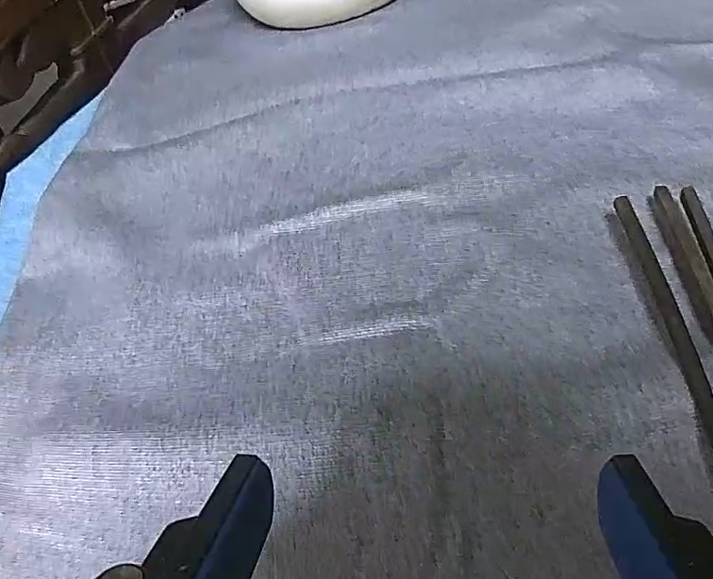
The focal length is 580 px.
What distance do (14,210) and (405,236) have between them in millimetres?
271

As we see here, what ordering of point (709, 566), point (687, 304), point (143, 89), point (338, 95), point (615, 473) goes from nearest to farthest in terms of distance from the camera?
1. point (709, 566)
2. point (615, 473)
3. point (687, 304)
4. point (338, 95)
5. point (143, 89)

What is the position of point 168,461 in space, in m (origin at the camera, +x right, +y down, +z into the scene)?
(-0.074, 0.065, 0.209)

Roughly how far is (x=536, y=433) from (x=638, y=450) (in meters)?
0.04

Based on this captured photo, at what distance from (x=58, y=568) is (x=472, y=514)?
0.537 ft

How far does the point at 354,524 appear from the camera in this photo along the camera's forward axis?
7.01 inches

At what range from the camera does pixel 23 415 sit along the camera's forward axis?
0.789ft

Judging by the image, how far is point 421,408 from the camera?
19.8 centimetres

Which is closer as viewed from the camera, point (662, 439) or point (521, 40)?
point (662, 439)

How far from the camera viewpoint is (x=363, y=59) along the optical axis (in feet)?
1.18

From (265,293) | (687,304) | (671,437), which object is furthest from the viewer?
(265,293)

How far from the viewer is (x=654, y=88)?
281 mm

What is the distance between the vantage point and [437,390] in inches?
7.92

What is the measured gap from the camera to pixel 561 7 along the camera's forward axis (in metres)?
0.36

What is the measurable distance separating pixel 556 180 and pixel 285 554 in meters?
0.20

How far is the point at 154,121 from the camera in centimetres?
37.4

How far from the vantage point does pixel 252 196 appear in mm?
295

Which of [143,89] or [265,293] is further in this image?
[143,89]

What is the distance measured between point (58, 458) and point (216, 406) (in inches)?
3.16

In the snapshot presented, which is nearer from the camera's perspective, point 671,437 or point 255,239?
point 671,437

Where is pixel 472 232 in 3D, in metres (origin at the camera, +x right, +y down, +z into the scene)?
(0.049, -0.025, 0.243)

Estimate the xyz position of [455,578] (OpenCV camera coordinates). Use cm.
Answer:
(2.8, 8.8, 15.9)

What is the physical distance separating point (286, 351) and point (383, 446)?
0.06m
